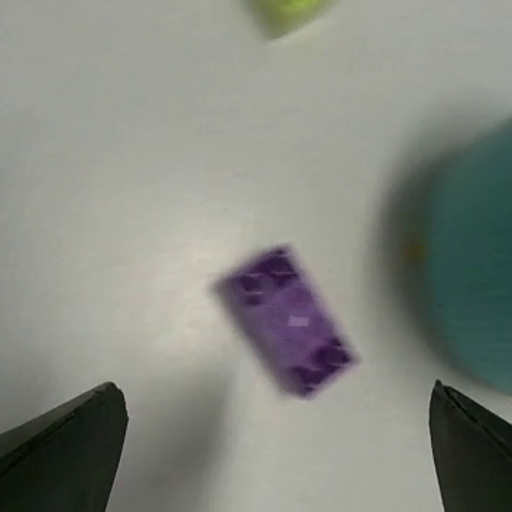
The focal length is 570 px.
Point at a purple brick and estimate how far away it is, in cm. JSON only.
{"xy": [268, 291], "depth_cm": 24.2}
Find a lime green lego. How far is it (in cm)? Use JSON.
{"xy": [288, 2], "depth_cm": 25.2}
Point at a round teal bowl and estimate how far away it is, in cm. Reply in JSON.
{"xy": [496, 318], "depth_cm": 23.5}
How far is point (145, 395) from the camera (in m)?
0.240
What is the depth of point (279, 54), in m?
0.268
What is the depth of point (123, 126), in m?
0.240
